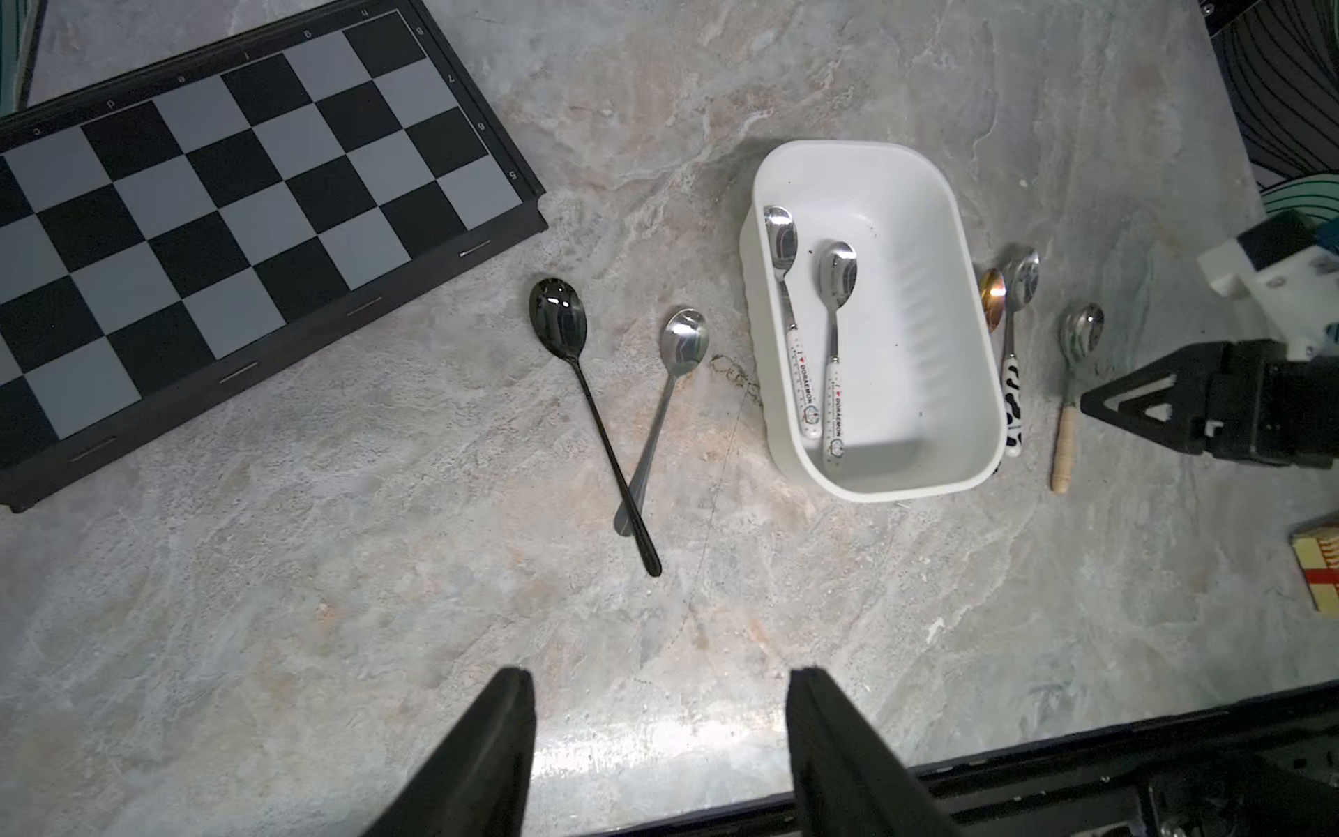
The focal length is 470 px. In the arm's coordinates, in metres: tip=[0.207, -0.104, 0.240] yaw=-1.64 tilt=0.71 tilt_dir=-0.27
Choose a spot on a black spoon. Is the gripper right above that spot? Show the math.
Black spoon: at (558, 317)
Going straight down, the gripper lands at: (601, 586)
Gap right in the picture: about -0.036 m
Gap up in the picture: about 0.170 m
Picture right, in the arm's axes = (cos(yaw), sin(yaw)) = (cos(-1.64), sin(-1.64)) = (-0.069, -0.998)
Picture up, in the arm's axes = (-sin(yaw), cos(yaw)) = (0.998, -0.069)
Move = gap right * picture right + gap up * picture up = -0.036 * (-0.069, -0.998) + 0.170 * (0.998, -0.069) = (0.172, 0.024) m
Goal = tip + move = (0.207, -0.104) + (0.172, 0.024) = (0.379, -0.080) m
Distance to move = sqrt(0.172^2 + 0.024^2) = 0.174 m
Lined up (within 0.02 m)? 0.174 >= 0.02, so no
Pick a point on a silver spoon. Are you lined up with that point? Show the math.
Silver spoon: at (684, 340)
Going straight down, the gripper lands at: (601, 586)
Gap right in the picture: about 0.053 m
Gap up in the picture: about 0.159 m
Picture right, in the arm's axes = (cos(yaw), sin(yaw)) = (cos(-1.64), sin(-1.64)) = (-0.069, -0.998)
Picture up, in the arm's axes = (-sin(yaw), cos(yaw)) = (0.998, -0.069)
Move = gap right * picture right + gap up * picture up = 0.053 * (-0.069, -0.998) + 0.159 * (0.998, -0.069) = (0.155, -0.064) m
Goal = tip + move = (0.207, -0.104) + (0.155, -0.064) = (0.362, -0.168) m
Distance to move = sqrt(0.155^2 + (-0.064)^2) = 0.168 m
Lined up (within 0.02 m)? 0.168 >= 0.02, so no
